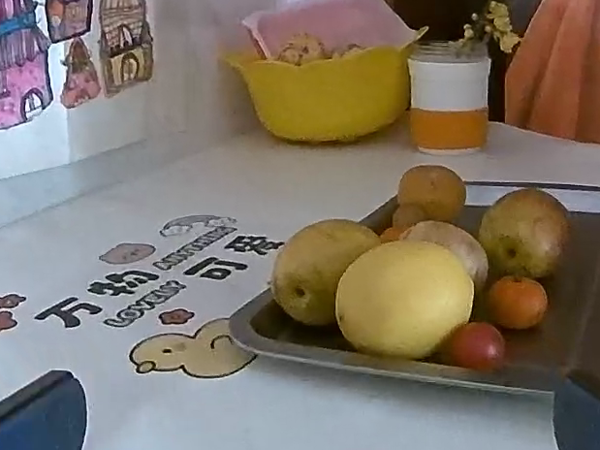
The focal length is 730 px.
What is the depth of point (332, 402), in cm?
29.8
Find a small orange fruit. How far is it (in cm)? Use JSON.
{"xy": [518, 303], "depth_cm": 34.2}
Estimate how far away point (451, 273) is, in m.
0.310
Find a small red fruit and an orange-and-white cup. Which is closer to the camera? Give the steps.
Small red fruit: pixel (475, 346), depth ≈ 29.9 cm
Orange-and-white cup: pixel (448, 114), depth ≈ 69.8 cm
Compare the depths: 29.9 < 69.8
Closer to the camera: small red fruit
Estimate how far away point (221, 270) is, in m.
0.445
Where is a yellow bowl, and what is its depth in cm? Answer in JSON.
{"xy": [351, 97], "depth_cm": 71.6}
